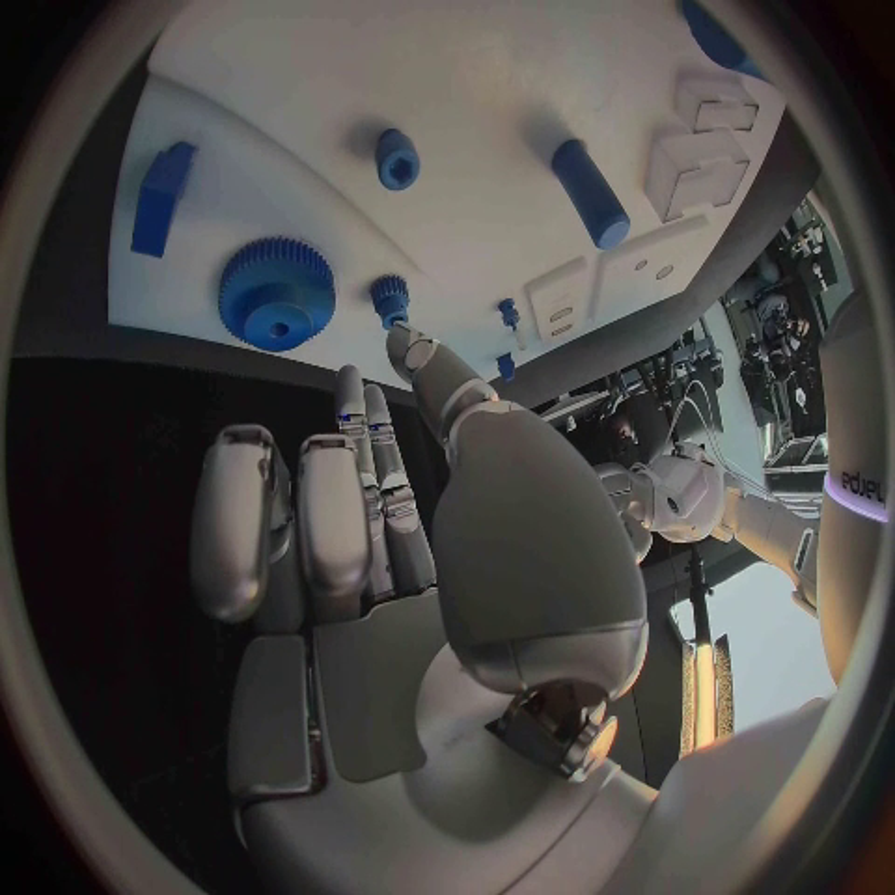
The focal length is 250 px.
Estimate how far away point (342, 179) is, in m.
0.069
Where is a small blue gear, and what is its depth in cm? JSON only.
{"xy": [388, 299], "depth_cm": 13.4}
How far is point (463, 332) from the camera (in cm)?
22.0
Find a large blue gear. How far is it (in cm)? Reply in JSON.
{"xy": [275, 293], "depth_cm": 9.0}
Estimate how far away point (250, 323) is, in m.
0.092
